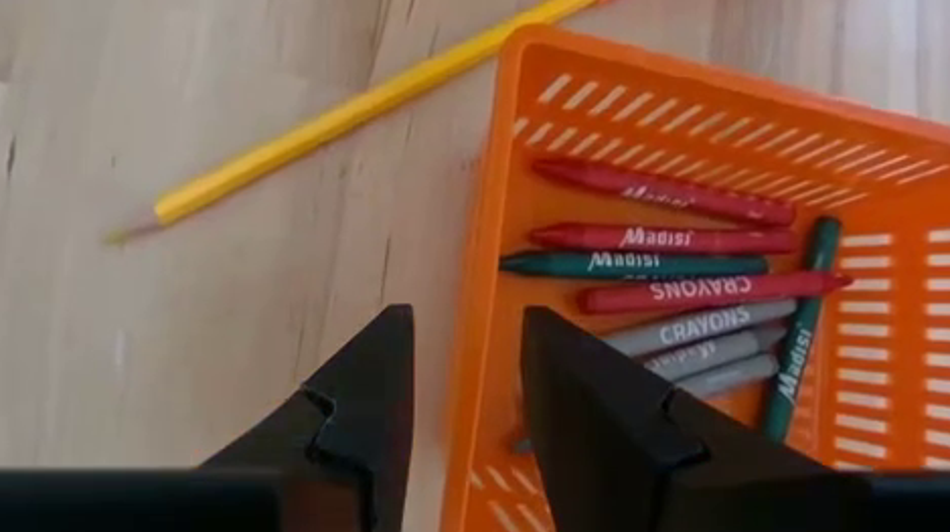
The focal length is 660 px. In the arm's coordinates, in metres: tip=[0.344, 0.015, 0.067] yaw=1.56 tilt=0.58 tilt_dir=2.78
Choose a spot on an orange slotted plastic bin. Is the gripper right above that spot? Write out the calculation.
Orange slotted plastic bin: at (928, 393)
Spot straight below the gripper: (390, 335)
Error right in the picture ≈ 0.149 m
Error up in the picture ≈ -0.015 m
Picture right, in the arm's axes = (cos(yaw), sin(yaw)) = (cos(1.56), sin(1.56)) = (0.011, 1.000)
Picture up, in the arm's axes = (-sin(yaw), cos(yaw)) = (-1.000, 0.011)
Move = error right × picture right + error up × picture up = 0.149 × (0.011, 1.000) + (-0.015) × (-1.000, 0.011) = (0.017, 0.149) m
Goal = tip + move = (0.344, 0.015) + (0.017, 0.149) = (0.361, 0.164) m
Length of the move = √(0.017² + 0.149²) = 0.150 m
Lined up (within 0.02 m)? 0.150 ≥ 0.02, so no
